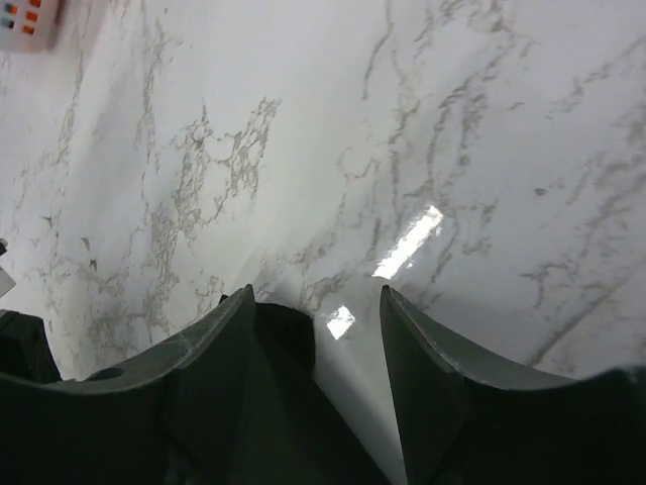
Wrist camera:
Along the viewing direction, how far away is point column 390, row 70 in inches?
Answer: 6.1in
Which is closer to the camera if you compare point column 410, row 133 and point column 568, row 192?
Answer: point column 568, row 192
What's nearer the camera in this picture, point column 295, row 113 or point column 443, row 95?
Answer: point column 443, row 95
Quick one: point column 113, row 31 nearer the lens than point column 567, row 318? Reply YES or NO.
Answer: NO
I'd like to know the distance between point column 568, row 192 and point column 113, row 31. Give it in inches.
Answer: 11.6in
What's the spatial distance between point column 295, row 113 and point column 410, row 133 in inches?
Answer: 2.3in
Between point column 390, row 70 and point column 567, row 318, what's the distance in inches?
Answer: 4.3in
